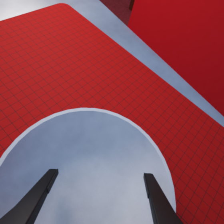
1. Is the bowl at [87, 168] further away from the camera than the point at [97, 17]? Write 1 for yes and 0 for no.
0
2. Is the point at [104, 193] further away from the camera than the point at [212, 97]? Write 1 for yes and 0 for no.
0
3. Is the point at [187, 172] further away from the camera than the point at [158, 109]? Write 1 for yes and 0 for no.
0
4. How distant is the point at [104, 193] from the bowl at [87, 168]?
around 2.7 centimeters
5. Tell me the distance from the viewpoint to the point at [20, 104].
around 16.9 centimeters
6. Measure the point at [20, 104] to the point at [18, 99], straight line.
around 0.7 centimeters
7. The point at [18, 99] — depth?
around 17.1 centimeters
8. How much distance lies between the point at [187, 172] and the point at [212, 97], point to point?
around 46.8 centimeters
